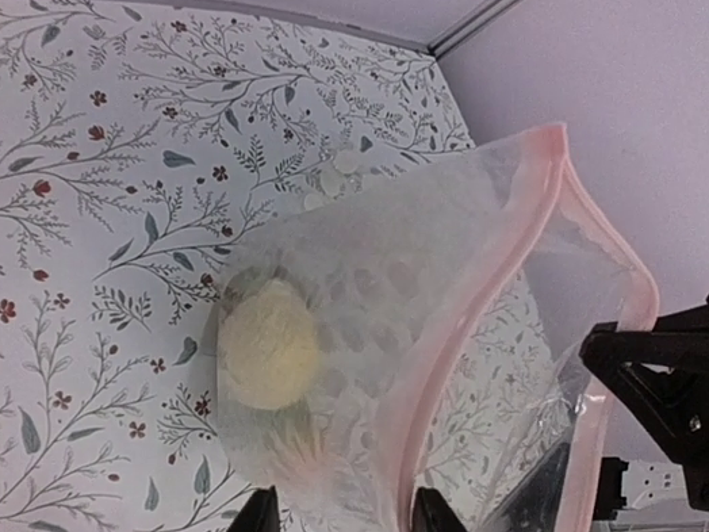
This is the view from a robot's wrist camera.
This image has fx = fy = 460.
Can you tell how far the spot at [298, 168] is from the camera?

Around 49.7 cm.

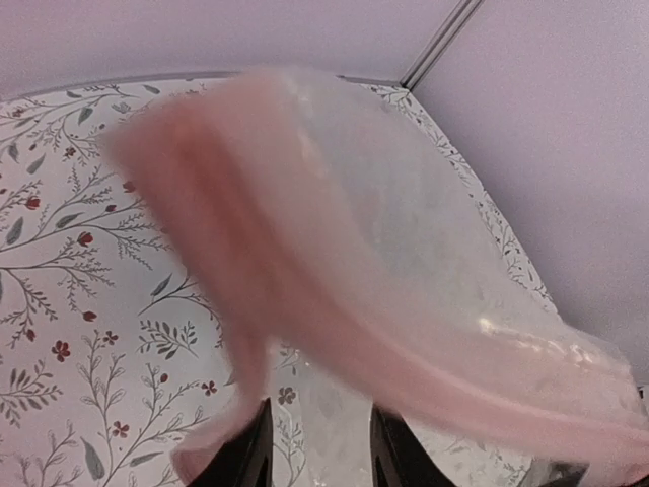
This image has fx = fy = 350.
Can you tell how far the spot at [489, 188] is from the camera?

Around 68.4 cm.

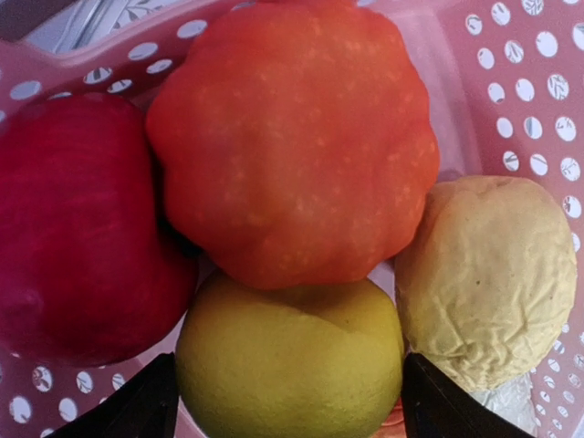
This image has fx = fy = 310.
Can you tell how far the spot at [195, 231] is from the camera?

Around 6.5 cm.

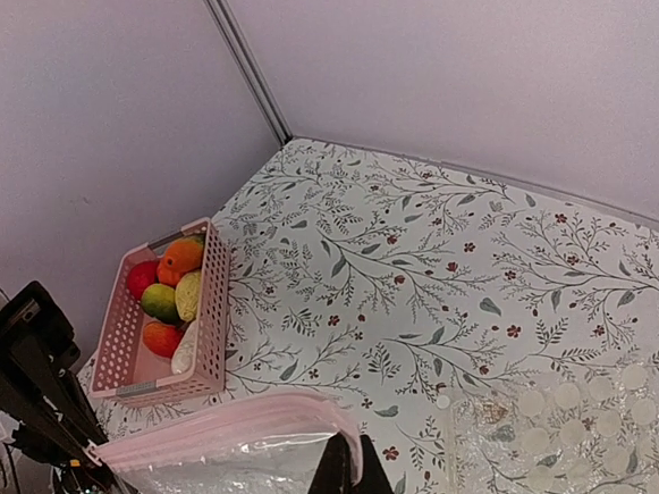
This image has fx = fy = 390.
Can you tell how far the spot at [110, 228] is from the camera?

Around 67.5 cm.

